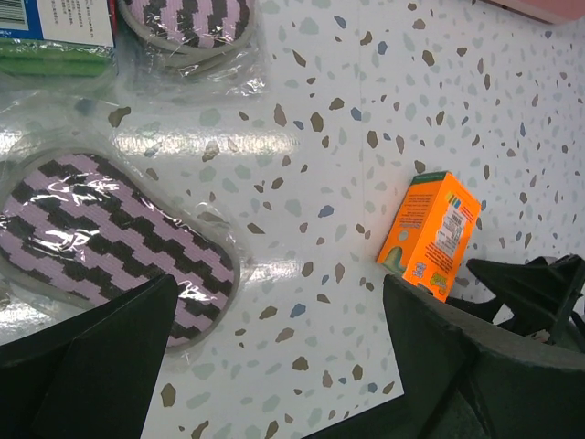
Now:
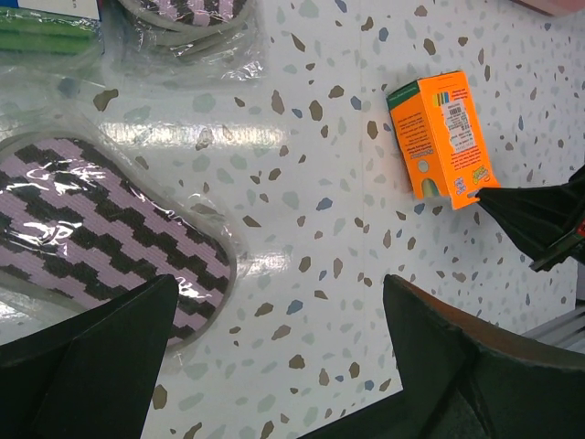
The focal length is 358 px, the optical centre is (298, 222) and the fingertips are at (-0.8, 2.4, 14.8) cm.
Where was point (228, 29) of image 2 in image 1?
[231, 50]
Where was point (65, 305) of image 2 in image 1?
[81, 306]
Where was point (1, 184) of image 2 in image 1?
[26, 196]
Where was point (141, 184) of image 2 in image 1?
[151, 194]
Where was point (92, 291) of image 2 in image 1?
[106, 293]
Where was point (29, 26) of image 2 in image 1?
[52, 55]
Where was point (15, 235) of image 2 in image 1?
[38, 242]
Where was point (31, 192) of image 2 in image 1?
[52, 203]
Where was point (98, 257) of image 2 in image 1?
[111, 262]
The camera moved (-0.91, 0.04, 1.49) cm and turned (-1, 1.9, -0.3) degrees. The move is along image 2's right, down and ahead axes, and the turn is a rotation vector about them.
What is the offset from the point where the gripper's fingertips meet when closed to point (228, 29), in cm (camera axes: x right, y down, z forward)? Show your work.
Match in image 1: (231, 50)
Lens distortion: small
Corrected for the turn = (231, 50) rotated by (1, -1.9, 0.3) degrees = (219, 41)
Disparity in y = 41 - 29 = 12 px
Pixels from centre = 41 - 222 = -181 px
Depth = (focal length * move down - pixels from centre * move ahead) / disparity = (358 * 0.04 - (-181) * 1.49) / 12 = (14.32 - (-269.69)) / 12 = 284.01 / 12 = 23.7 cm
Right of the camera = (x - centre x) * depth / focal length = (228 - 298) * 23.7 / 358 = -4.6 cm
Down from the camera = (y - centre y) * depth / focal length = (29 - 222) * 23.7 / 358 = -12.8 cm
From the fingertips = (right, down, depth) - fingertips = (-4.6, -12.8, 23.7) - (-0.8, 2.4, 14.8) = (-3.8, -15.2, 8.9) cm
Between the fingers? no
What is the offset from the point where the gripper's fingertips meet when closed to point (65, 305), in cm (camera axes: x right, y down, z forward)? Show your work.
Match in image 1: (81, 306)
Lens distortion: small
Corrected for the turn = (81, 306) rotated by (1, -1.9, 0.3) degrees = (65, 300)
Disparity in y = 300 - 305 = -5 px, too small to triangulate
Estimated depth: about 20.5 cm
Right of the camera: about -13.6 cm
Down from the camera: about 4.8 cm
From the fingertips = (right, down, depth) - fingertips = (-13.6, 4.8, 20.5) - (-0.8, 2.4, 14.8) = (-12.8, 2.4, 5.7) cm
Between the fingers? no
